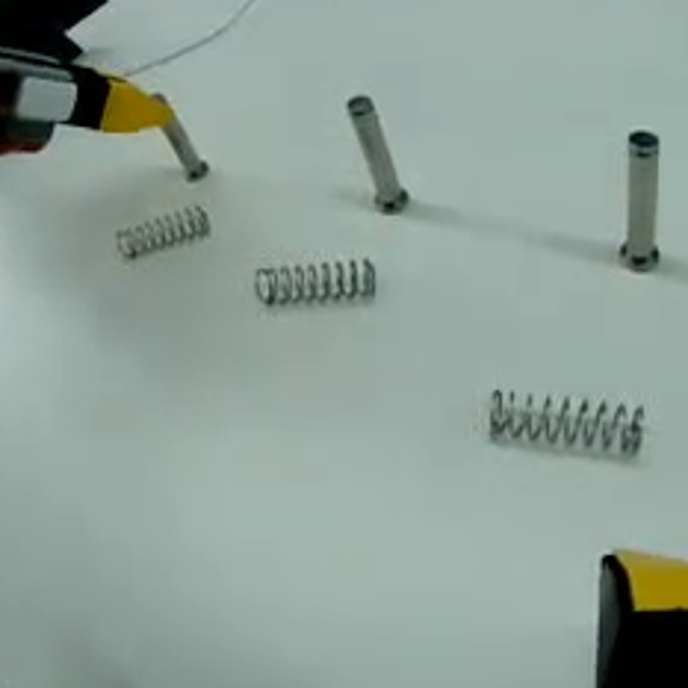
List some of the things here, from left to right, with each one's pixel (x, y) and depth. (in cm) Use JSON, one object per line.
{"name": "metal spring", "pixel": [190, 222], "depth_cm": 33.0}
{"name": "metal spring", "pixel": [338, 281], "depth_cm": 26.4}
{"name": "metal pin", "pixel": [391, 196], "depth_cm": 28.7}
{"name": "metal spring", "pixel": [618, 429], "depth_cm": 17.6}
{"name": "metal pin", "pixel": [639, 252], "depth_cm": 21.4}

